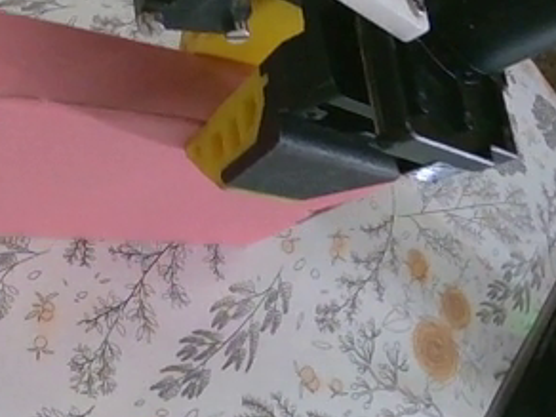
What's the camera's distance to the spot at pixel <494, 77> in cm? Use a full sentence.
The camera's distance to the spot at pixel <494, 77> comes out to 21 cm.
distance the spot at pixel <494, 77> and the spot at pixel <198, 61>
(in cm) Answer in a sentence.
The distance from the spot at pixel <494, 77> to the spot at pixel <198, 61> is 9 cm.
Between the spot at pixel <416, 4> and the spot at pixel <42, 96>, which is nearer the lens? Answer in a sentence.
Looking at the spot at pixel <42, 96> and the spot at pixel <416, 4>, the camera sits closer to the spot at pixel <416, 4>.
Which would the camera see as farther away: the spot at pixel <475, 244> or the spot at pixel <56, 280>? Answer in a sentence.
Looking at the spot at pixel <475, 244> and the spot at pixel <56, 280>, the one further back is the spot at pixel <475, 244>.
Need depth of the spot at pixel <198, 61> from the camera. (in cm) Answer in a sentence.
The camera is separated from the spot at pixel <198, 61> by 25 cm.
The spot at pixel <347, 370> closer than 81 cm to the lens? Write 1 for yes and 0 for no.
1
